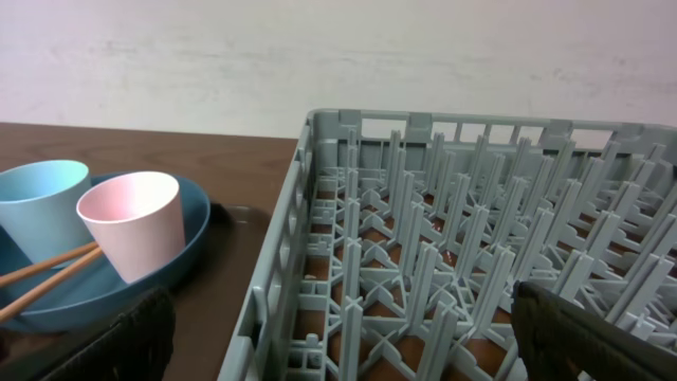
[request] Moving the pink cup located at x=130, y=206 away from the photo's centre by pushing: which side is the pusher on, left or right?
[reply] Right.
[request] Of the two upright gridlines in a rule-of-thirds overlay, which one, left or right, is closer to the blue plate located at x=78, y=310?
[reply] Left.
